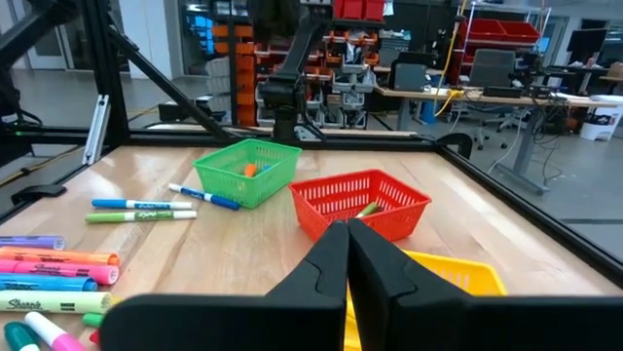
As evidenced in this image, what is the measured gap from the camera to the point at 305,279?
64 millimetres

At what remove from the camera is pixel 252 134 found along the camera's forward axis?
0.729 metres

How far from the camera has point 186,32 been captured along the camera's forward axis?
14.076ft

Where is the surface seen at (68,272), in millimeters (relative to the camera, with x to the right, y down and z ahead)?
(-233, 92, 299)

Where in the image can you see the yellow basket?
(458, 278)

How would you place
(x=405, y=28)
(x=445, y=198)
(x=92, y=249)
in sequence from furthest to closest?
(x=405, y=28), (x=445, y=198), (x=92, y=249)

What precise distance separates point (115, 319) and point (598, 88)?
16.885 feet

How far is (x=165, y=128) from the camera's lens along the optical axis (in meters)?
0.769

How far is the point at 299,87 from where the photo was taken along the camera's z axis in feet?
2.222

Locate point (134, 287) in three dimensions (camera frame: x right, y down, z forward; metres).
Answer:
(-0.173, 0.107, 0.305)

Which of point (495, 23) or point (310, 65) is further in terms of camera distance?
point (495, 23)

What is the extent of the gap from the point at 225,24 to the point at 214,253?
234.2 cm

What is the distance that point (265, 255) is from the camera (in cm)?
36.2

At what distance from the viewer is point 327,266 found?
0.070 meters

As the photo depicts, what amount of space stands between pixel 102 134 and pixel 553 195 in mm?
2880

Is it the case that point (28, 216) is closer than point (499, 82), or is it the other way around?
point (28, 216)

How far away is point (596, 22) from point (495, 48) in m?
1.894

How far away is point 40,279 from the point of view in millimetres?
287
